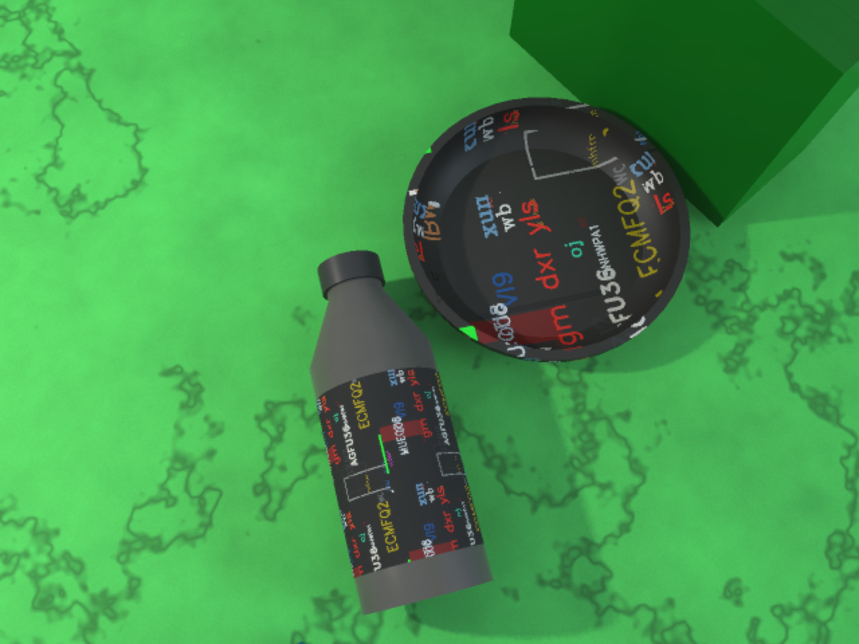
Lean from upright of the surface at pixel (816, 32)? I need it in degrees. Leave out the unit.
90
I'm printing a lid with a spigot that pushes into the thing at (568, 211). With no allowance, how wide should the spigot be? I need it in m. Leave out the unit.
0.13
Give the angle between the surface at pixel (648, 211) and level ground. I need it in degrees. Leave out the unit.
42
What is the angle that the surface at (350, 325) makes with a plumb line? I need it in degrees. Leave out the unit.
61
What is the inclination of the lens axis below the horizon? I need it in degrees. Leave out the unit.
72
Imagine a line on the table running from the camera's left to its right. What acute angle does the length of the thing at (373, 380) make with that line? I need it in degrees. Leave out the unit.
76
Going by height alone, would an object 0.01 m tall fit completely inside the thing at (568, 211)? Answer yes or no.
yes
